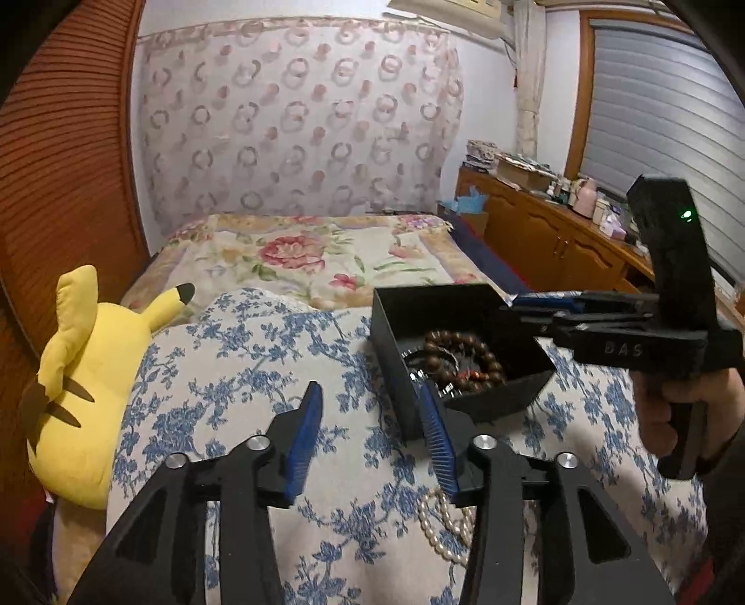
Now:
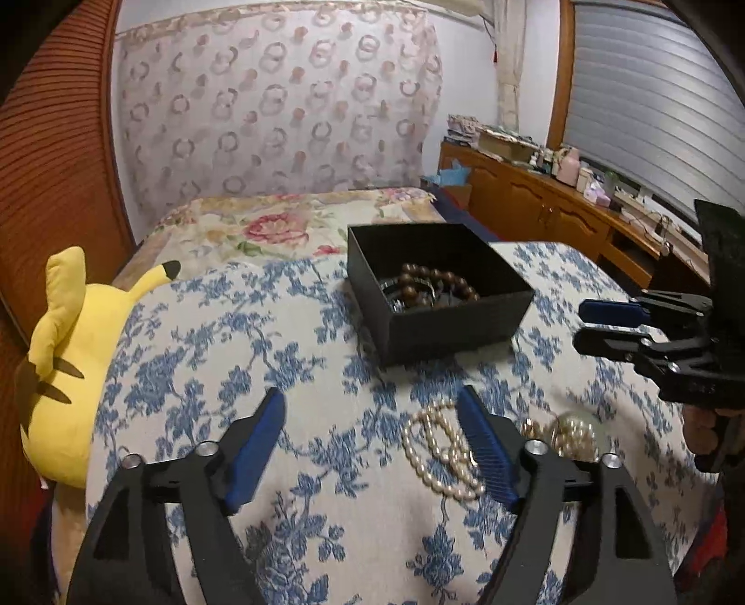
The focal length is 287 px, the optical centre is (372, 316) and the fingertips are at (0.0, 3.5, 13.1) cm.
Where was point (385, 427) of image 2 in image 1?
[403, 500]
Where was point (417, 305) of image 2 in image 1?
[440, 375]
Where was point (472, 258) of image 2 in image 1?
[493, 317]
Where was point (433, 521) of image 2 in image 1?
[441, 585]
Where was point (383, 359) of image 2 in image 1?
[404, 431]
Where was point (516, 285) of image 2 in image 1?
[539, 361]
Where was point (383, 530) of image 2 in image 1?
[396, 592]
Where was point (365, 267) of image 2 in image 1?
[388, 334]
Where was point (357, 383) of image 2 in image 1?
[378, 456]
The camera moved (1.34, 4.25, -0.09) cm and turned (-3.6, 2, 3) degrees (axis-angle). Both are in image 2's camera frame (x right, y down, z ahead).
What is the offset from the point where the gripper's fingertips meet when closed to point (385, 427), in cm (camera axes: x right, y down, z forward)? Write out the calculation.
In image 1: (403, 500)
Lens distortion: too large to triangulate
Depth ~ 17.6 cm
Right of the camera ~ 0.9 cm
Down from the camera ~ 7.2 cm
From the fingertips = (right, down, depth) - fingertips = (0.9, 7.2, 17.6) - (0.0, 3.5, 13.1) = (0.9, 3.7, 4.5) cm
Between the fingers? no
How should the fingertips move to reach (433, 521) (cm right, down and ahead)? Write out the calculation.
In image 1: (441, 585)
Lens distortion: too large to triangulate
Depth ~ 12.9 cm
Right of the camera ~ 3.5 cm
Down from the camera ~ 11.6 cm
From the fingertips = (right, down, depth) - fingertips = (3.5, 11.6, 12.9) - (0.0, 3.5, 13.1) = (3.5, 8.1, -0.2) cm
Between the fingers? no
